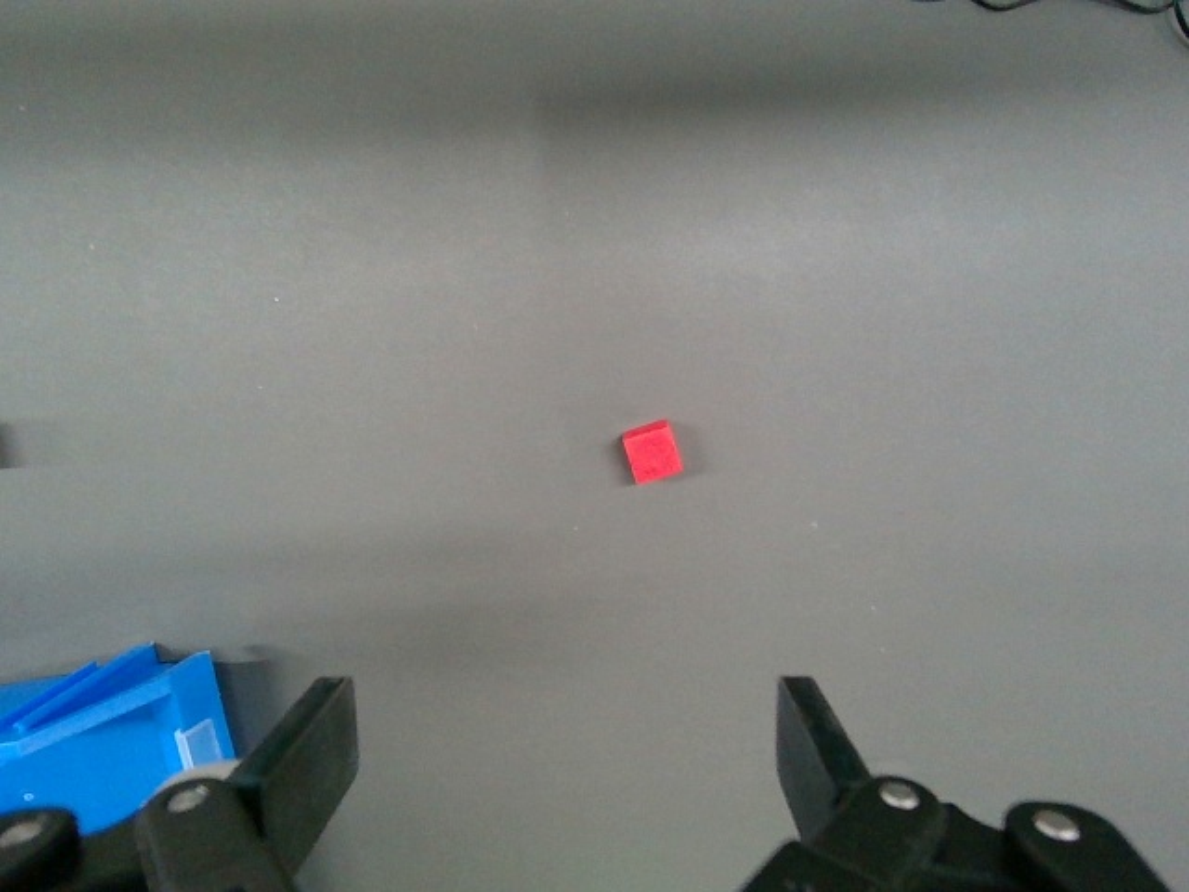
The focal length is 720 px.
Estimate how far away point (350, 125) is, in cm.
52.7
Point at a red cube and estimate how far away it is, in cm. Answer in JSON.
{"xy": [651, 445], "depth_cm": 54.5}
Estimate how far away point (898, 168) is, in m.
0.523
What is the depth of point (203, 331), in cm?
55.6
